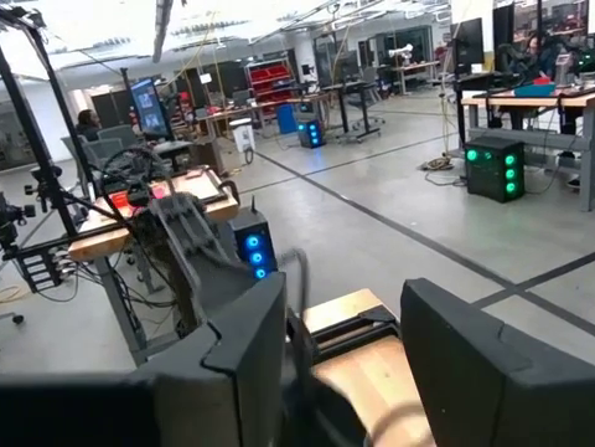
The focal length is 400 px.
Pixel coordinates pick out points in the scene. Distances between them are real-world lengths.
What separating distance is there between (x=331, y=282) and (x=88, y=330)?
64.78 inches

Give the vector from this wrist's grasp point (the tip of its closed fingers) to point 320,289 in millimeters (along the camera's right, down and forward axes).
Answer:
(139, 416, 2540)

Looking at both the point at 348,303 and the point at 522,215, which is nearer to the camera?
the point at 348,303

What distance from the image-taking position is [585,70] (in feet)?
9.509

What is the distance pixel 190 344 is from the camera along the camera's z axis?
6.9 cm

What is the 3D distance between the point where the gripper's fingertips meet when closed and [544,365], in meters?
0.056

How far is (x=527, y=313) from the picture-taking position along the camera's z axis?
202.8 cm

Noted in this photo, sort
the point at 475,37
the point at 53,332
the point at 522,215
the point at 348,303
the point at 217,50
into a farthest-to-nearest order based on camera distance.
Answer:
the point at 217,50 > the point at 475,37 > the point at 522,215 > the point at 53,332 > the point at 348,303

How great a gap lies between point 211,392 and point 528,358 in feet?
0.155

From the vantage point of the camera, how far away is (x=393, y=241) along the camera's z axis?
309.6cm

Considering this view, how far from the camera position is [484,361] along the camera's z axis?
62mm

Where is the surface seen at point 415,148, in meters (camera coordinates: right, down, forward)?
(1.616, -1.023, 5.431)

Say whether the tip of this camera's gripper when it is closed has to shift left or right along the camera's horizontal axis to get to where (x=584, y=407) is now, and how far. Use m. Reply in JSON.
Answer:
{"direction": "right", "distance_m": 0.017}

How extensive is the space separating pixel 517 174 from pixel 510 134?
0.353 metres

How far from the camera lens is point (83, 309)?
9.865 feet

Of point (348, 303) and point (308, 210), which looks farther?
point (308, 210)

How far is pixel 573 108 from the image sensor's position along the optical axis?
9.352ft

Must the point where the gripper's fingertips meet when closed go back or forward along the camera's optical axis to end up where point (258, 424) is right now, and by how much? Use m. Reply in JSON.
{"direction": "back", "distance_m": 0.032}

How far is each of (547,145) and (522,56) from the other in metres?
0.825

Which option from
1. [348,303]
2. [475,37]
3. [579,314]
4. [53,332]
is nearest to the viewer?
[348,303]

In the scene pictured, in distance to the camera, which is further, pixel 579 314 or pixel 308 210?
pixel 308 210

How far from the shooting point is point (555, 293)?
6.968 ft

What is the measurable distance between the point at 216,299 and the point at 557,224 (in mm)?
3146

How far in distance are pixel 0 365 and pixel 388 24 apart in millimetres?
5863

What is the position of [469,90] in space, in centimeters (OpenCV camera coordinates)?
(153.7, -119.2, 353.3)

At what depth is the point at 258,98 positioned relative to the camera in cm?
596.9

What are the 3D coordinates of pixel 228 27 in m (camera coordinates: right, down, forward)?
(-0.924, -2.636, 5.424)
